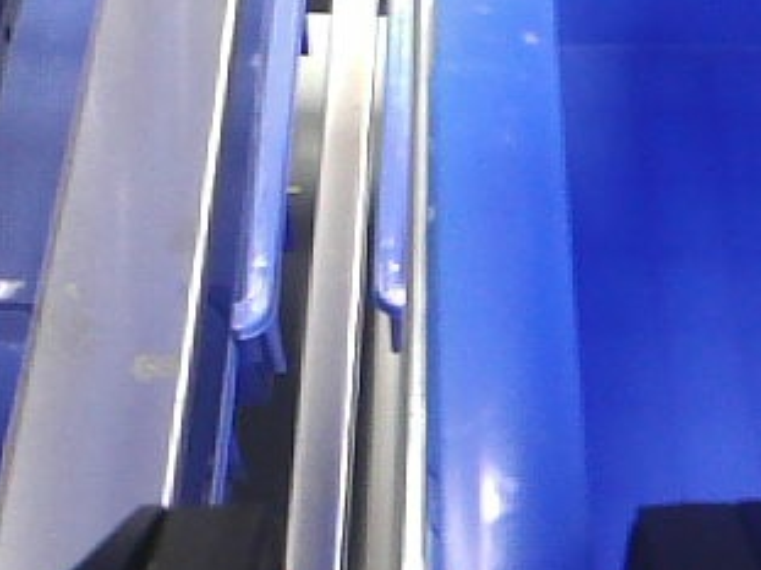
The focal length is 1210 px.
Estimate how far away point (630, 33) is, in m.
0.345
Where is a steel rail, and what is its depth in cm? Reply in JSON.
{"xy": [152, 192], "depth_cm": 30.5}
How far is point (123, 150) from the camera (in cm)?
31.1
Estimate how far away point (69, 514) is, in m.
0.254
